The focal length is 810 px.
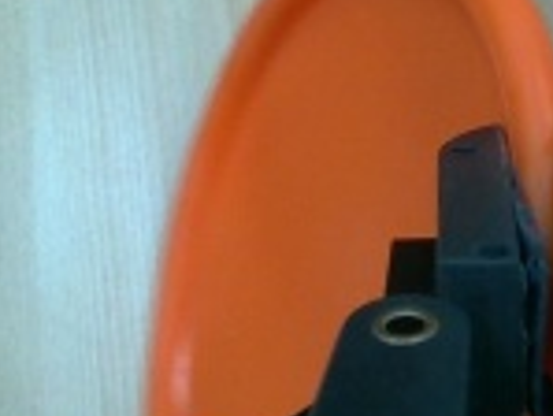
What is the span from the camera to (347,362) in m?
0.07

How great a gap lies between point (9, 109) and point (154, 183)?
0.170 ft

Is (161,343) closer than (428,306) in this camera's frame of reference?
No

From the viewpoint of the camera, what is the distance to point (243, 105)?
225mm

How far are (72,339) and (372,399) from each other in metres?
0.17

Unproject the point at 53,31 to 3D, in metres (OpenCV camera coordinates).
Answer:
(-0.067, -0.055, 0.268)

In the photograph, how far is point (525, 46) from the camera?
0.12 metres

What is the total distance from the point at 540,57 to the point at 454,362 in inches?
2.50

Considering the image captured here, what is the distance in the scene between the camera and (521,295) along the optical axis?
78 mm

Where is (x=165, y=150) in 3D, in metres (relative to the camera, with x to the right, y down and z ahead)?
(-0.030, -0.017, 0.246)

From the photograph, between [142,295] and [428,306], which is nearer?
[428,306]

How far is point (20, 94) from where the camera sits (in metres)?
0.26

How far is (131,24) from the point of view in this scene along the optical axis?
0.26 m

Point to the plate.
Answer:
(339,250)

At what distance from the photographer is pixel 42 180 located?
0.817ft

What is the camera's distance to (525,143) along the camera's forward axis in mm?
107

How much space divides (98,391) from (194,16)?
4.48 inches
